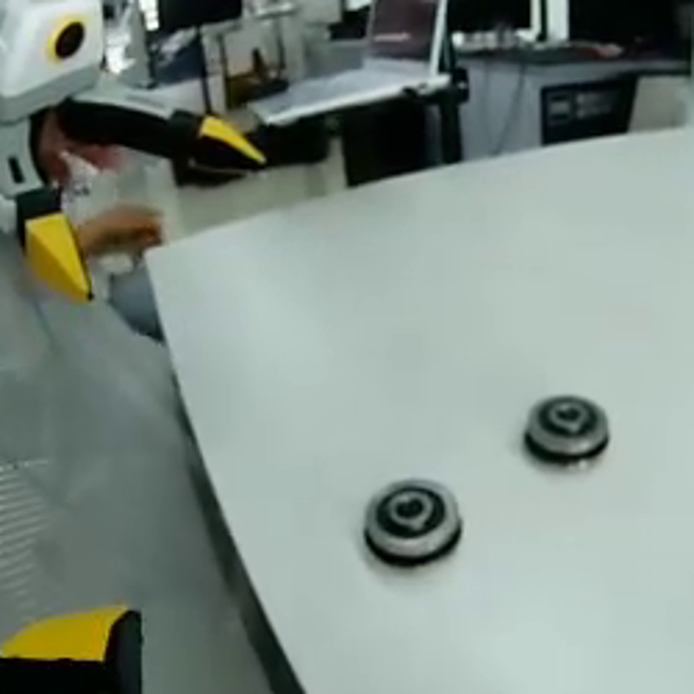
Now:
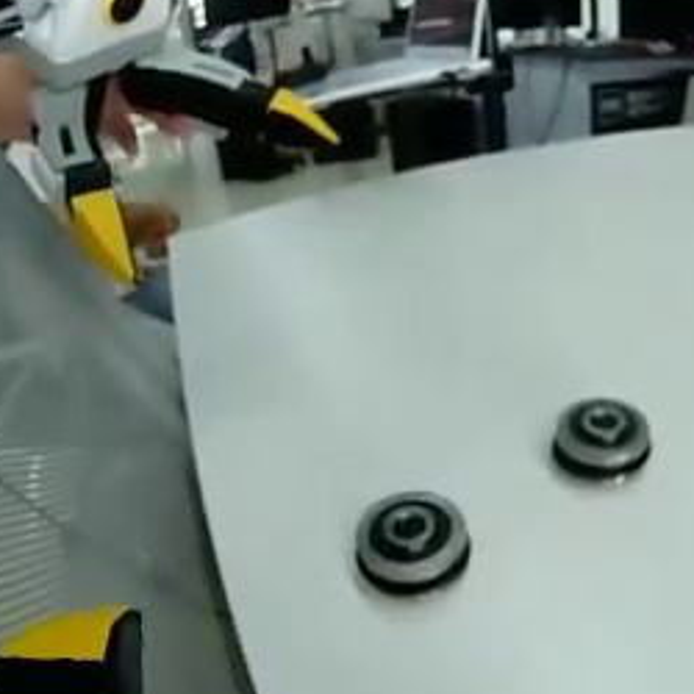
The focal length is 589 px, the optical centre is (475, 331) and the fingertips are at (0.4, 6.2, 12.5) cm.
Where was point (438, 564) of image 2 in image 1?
[436, 540]
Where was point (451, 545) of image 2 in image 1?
[445, 524]
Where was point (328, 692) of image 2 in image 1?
[352, 654]
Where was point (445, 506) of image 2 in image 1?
[440, 492]
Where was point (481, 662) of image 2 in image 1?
[481, 635]
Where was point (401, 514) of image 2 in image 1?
[402, 498]
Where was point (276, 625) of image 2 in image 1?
[300, 596]
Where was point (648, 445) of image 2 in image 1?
[606, 434]
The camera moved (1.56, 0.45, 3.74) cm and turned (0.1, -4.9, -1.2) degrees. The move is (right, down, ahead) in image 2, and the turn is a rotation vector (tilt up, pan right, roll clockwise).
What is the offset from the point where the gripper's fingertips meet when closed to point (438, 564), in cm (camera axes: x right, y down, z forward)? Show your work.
In image 1: (436, 540)
Lens distortion: small
With the camera's turn undone = (436, 540) rotated by (-0.1, 4.9, 1.2) degrees = (482, 540)
Disparity in x = 482 - 438 = 44 px
Pixels from centre = 482 - 475 = 7 px
Depth = (focal length × move right - pixels from centre × move ahead) / disparity = (589 × 1.56 - 7 × 3.74) / 44 = (918.84 - 26.18) / 44 = 892.66 / 44 = 20.3 cm
Right of the camera ≈ -1.3 cm
Down from the camera ≈ 8.5 cm
From the fingertips = (right, down, depth) - fingertips = (-1.3, 8.5, 20.3) - (0.4, 6.2, 12.5) = (-1.7, 2.3, 7.8) cm
Between the fingers? no
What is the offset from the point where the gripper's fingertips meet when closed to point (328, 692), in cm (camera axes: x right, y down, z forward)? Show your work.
In image 1: (352, 654)
Lens distortion: large, but it has little effect on this depth
With the camera's turn undone = (352, 654) rotated by (-0.1, 4.9, 1.2) degrees = (397, 649)
Disparity in x = 397 - 328 = 69 px
Pixels from centre = 397 - 475 = -78 px
Depth = (focal length × move right - pixels from centre × move ahead) / disparity = (589 × 1.56 - (-78) × 3.74) / 69 = (918.84 - (-291.72)) / 69 = 1210.56 / 69 = 17.5 cm
Right of the camera ≈ -5.2 cm
Down from the camera ≈ 12.7 cm
From the fingertips = (right, down, depth) - fingertips = (-5.2, 12.7, 17.5) - (0.4, 6.2, 12.5) = (-5.6, 6.5, 5.0) cm
Between the fingers? no
